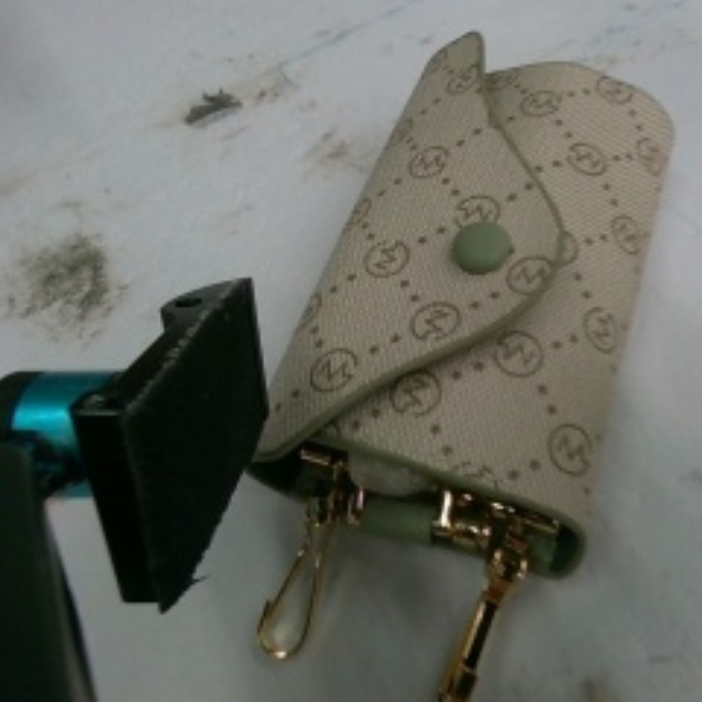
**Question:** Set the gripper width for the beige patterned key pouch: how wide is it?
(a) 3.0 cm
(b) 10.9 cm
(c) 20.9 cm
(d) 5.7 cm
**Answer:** (d) 5.7 cm

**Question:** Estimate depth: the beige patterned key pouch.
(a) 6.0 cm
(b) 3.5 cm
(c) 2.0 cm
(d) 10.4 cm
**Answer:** (d) 10.4 cm

